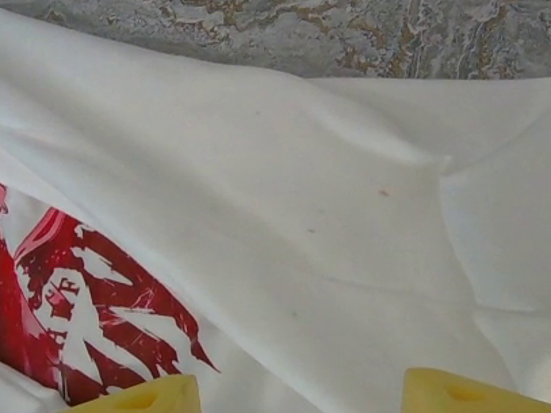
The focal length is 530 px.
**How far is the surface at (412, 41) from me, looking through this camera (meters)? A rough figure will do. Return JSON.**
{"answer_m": 0.17}

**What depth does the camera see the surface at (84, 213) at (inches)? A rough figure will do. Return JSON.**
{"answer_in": 7}

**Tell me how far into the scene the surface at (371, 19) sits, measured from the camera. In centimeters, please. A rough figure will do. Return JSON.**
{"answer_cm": 17}

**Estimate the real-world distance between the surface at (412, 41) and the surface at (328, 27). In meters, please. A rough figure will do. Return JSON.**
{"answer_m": 0.03}

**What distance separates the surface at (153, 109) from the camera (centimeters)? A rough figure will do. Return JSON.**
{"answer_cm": 19}

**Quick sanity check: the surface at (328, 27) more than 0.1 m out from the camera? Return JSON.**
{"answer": true}

